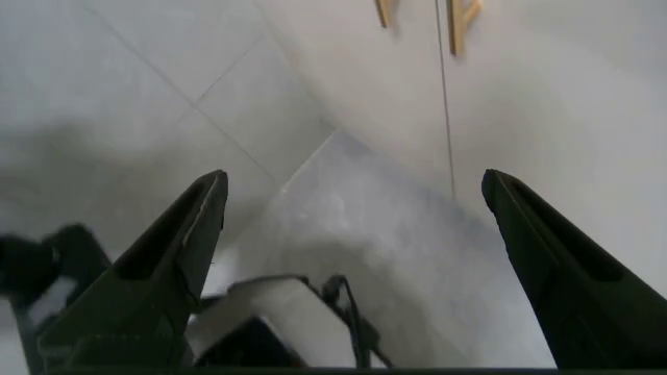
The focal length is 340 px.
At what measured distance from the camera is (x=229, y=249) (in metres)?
1.001

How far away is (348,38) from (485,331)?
23.97 inches

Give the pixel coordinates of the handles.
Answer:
[464, 21]

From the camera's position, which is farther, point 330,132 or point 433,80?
point 330,132

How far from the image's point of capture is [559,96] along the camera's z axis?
0.984 feet

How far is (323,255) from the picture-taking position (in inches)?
34.38

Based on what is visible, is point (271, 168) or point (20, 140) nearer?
point (20, 140)

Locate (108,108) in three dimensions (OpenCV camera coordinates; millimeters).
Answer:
(-384, -133, 582)

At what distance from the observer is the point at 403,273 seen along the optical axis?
0.782 m

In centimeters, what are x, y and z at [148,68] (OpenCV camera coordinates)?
(-31.8, -20.5, 58.7)

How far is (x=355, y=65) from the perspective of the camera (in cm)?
52.9

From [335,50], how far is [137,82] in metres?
0.349

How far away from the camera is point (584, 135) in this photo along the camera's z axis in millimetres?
317

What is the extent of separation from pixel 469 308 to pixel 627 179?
0.461m

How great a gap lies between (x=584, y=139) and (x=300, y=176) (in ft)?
2.482

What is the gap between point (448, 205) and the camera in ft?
2.674

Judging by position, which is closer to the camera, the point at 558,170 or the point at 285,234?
the point at 558,170

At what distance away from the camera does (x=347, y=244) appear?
862 millimetres
